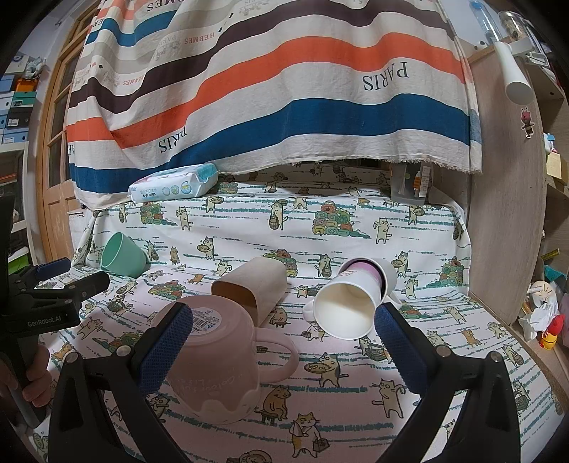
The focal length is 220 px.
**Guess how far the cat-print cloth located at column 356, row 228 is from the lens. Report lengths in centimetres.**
Somewhere near 39.1 cm.

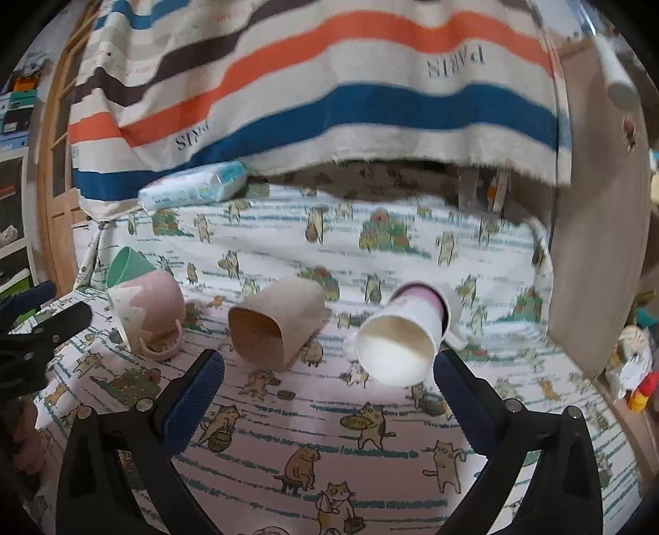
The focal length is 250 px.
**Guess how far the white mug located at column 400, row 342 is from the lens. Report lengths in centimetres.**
Somewhere near 26.0 cm.

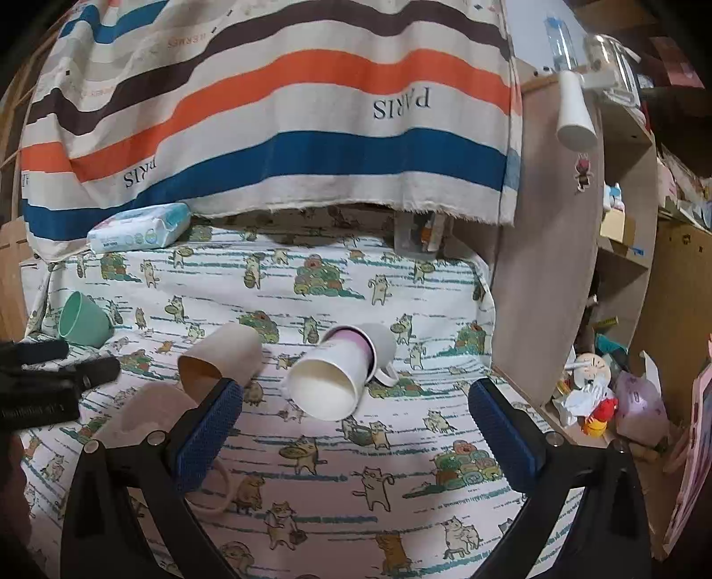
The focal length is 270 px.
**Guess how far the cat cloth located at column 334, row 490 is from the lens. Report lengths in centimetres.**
Somewhere near 19.6 cm.

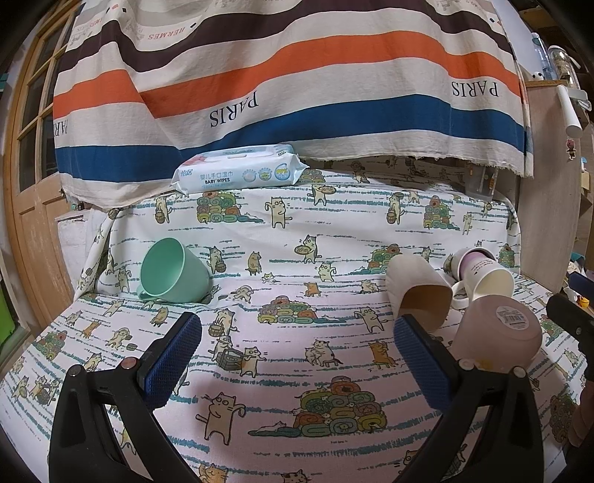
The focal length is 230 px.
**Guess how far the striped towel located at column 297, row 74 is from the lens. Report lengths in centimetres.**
Somewhere near 32.5 cm.

